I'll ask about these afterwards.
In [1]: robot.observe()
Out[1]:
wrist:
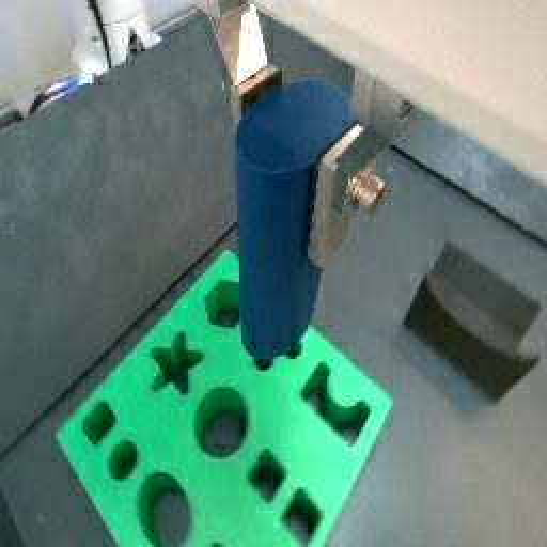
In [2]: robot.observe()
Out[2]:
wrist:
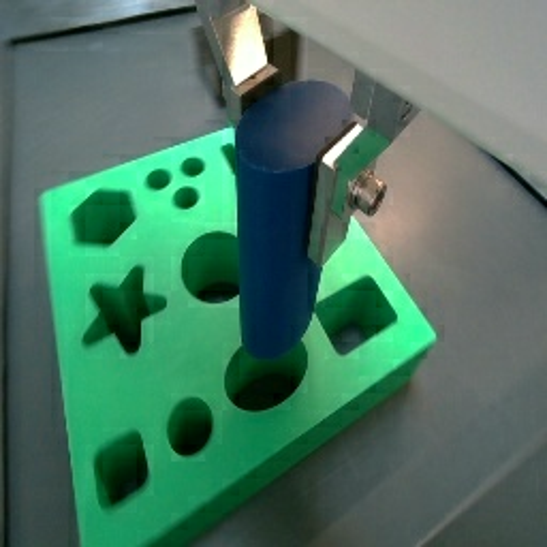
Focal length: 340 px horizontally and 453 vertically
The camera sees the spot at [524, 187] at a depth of 0.39 meters.
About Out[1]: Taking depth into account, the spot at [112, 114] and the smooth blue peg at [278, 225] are 0.35 meters apart.
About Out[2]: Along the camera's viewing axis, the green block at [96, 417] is 0.20 meters out.
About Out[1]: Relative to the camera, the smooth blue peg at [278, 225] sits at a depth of 0.13 meters.
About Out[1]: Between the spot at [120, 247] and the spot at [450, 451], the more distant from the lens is the spot at [120, 247].
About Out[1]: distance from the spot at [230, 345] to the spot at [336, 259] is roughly 0.20 meters
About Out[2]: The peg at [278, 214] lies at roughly 0.12 meters from the camera.
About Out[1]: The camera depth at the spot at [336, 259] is 0.48 meters.
